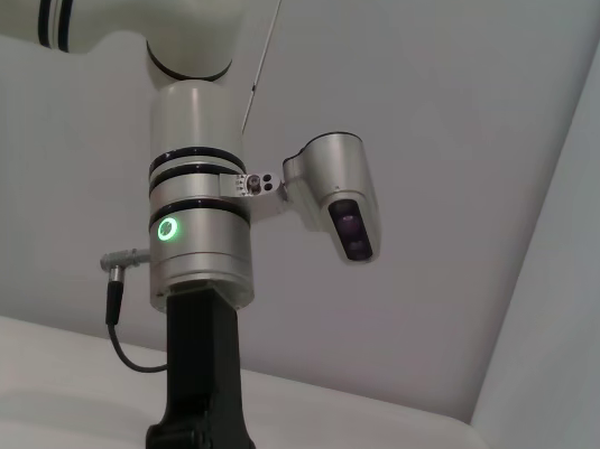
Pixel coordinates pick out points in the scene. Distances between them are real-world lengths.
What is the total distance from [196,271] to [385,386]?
551mm

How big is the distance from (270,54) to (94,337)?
1.242 ft

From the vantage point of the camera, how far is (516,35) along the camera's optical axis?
0.77 metres

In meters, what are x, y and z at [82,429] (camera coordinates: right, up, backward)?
(-0.182, -0.172, -0.585)

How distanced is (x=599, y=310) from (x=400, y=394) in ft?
0.89

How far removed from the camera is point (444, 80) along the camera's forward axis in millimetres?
769

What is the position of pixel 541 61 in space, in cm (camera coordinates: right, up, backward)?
(28.0, 19.0, -78.0)

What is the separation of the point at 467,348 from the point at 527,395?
0.322 ft

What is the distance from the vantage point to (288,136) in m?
0.76

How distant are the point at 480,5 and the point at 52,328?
603 mm

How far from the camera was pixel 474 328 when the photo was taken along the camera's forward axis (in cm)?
85.2

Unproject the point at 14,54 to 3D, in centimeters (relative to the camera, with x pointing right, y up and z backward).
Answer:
(-29.4, 17.6, -71.8)

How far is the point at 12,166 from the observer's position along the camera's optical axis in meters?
0.75

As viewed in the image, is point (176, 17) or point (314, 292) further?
point (314, 292)

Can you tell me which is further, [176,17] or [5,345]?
[5,345]

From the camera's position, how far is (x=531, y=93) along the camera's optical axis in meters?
0.79

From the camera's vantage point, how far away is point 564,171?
0.80 metres

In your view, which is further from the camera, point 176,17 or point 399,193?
point 399,193

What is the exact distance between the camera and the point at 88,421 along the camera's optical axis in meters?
0.60

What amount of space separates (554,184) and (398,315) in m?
0.25

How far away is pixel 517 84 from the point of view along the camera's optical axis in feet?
2.57
